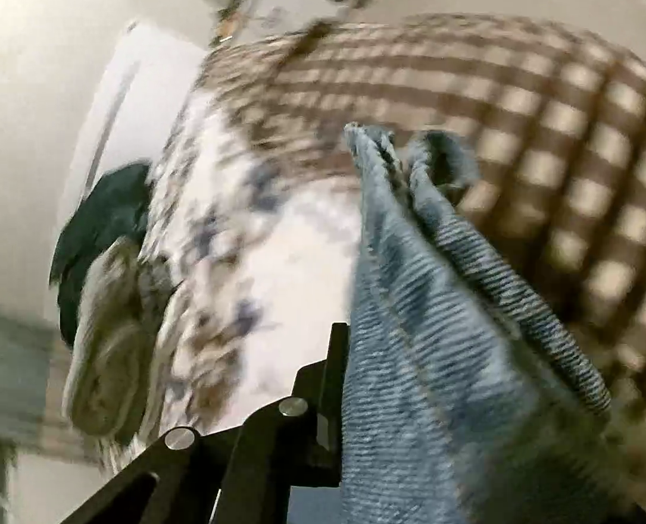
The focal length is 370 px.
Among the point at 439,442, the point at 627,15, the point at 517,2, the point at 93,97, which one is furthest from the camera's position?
the point at 93,97

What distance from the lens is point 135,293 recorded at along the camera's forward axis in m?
0.768

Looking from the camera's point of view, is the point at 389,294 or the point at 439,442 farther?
the point at 389,294

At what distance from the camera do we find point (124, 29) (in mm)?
1988

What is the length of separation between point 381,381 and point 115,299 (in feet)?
2.677

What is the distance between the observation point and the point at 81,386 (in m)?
0.687

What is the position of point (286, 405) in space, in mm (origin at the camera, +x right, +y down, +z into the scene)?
(-9, 34, 82)

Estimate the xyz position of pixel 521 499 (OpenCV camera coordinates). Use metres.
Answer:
(0.033, 0.042, 0.047)

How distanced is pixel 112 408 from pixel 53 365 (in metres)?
2.208

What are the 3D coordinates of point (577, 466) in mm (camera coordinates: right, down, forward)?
(47, 40, 49)

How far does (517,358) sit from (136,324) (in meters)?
0.846

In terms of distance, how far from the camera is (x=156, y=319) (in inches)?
31.21

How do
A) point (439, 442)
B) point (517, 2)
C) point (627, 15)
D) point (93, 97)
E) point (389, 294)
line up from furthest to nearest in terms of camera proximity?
1. point (93, 97)
2. point (517, 2)
3. point (627, 15)
4. point (389, 294)
5. point (439, 442)

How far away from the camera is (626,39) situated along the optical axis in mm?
685

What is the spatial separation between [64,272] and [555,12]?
2.984 m

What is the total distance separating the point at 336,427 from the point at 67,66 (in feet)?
10.031

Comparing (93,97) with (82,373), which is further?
(93,97)

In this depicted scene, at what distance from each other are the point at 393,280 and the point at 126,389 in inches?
34.92

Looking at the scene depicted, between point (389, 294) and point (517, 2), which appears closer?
point (389, 294)

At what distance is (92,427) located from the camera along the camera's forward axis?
0.717m

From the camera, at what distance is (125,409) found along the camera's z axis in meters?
0.765

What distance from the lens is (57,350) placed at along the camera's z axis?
2.331m

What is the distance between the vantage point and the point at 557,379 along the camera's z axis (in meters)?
0.069
